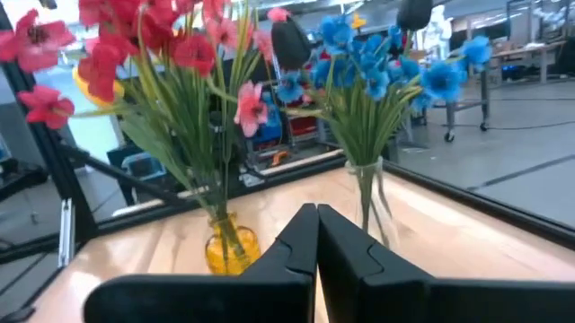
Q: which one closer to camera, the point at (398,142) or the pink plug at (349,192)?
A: The camera can't see the pink plug from here.
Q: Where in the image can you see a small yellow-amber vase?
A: (228,251)
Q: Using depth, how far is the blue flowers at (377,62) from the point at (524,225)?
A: I get 12.1 inches.
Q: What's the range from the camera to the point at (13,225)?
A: I'd say 141.1 inches.
